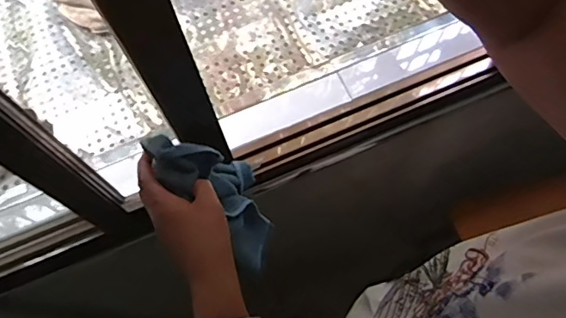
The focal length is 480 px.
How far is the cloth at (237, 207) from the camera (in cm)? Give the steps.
Opposite edges: (141, 139), (262, 264)
Actual size ≈ 19.3 cm
Size in the image = √((262 − 141)² + (264 − 139)²) = 174 px
Depth = focal length × actual size / size in the image = 480 × 19.3 / 174 = 53.2 cm
